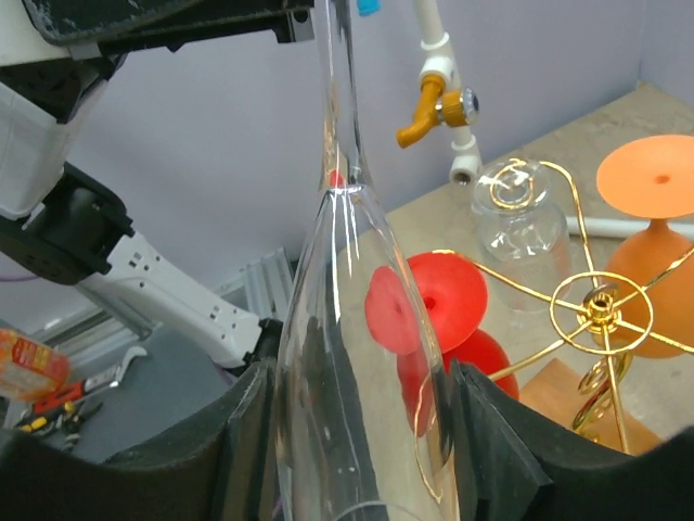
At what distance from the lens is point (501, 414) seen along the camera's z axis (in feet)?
0.284

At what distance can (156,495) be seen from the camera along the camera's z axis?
4.9 centimetres

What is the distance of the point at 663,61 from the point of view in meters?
0.764

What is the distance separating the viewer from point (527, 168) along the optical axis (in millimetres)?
327

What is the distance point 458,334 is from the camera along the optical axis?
27.0 centimetres

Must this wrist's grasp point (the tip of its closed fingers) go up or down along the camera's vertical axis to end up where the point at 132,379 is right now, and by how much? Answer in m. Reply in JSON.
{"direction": "down", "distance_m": 0.175}

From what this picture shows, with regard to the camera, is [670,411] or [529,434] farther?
[670,411]

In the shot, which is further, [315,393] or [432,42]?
[432,42]

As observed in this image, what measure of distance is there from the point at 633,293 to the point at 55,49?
304 mm

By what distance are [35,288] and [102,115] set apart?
1.270 ft

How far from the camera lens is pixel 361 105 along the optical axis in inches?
29.44

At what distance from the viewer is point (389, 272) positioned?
123mm

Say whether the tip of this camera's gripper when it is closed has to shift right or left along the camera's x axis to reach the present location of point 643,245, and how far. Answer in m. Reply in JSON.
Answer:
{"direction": "right", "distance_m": 0.206}

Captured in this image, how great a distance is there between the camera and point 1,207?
16.15 inches

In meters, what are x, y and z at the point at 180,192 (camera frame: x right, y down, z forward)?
(-0.265, -0.108, 0.770)

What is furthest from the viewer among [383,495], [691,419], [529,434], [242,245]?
[242,245]

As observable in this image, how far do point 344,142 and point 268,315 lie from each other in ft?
2.342

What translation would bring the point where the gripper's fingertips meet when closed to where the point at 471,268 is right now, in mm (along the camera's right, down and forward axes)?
(71, -23, 147)

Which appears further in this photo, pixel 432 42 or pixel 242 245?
pixel 242 245

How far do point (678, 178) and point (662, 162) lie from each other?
0.018 m

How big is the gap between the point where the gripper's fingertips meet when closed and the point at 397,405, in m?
0.031

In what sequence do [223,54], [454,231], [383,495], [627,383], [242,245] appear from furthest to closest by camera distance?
[242,245] → [454,231] → [223,54] → [627,383] → [383,495]

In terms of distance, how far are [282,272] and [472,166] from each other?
1.309 feet

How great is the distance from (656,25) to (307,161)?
620mm

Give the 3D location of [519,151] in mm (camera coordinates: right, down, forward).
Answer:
(313, -197, 836)

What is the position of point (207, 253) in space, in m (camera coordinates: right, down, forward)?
(-0.249, -0.012, 0.861)

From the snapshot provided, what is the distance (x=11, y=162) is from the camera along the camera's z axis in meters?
0.375
